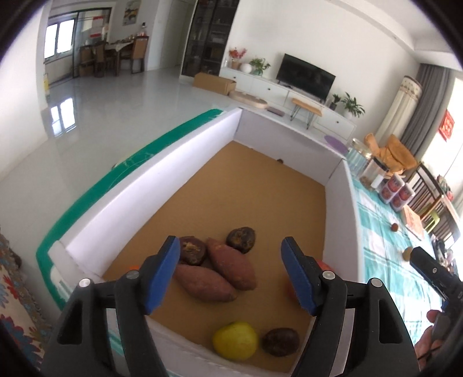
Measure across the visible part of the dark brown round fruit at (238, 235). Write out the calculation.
Actual size ≈ 3.9 cm
Edge pixels: (230, 231), (254, 244)
Size in pixels = sqrt((254 - 230)^2 + (244 - 231)^2) = 27 px
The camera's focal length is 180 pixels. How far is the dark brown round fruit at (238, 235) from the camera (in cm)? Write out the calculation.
Distance = focal length * actual size / size in pixels = 180 * 3.9 / 27 = 26.0 cm
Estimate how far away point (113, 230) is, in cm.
17.6
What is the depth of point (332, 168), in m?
0.404
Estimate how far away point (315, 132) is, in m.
2.334
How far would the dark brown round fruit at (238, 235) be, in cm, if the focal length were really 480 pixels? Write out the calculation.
Distance = focal length * actual size / size in pixels = 480 * 3.9 / 27 = 69.3 cm
